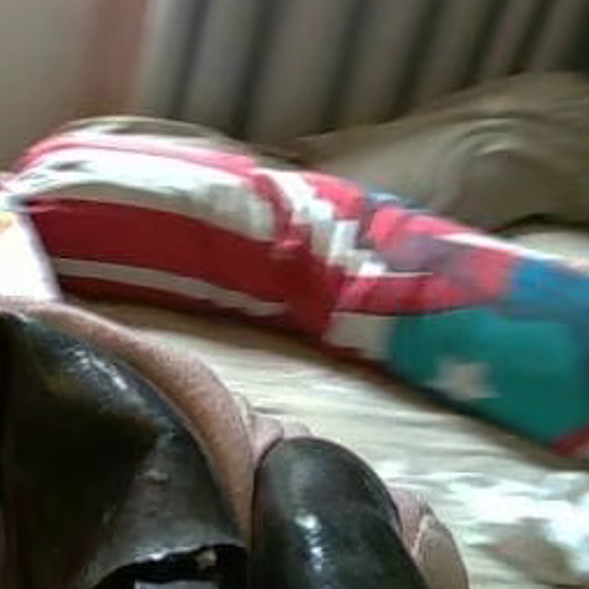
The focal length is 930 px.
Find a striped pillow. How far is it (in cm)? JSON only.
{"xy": [362, 271], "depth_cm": 111.0}
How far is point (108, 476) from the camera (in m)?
0.07
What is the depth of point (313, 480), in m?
0.08
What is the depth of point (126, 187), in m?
1.15
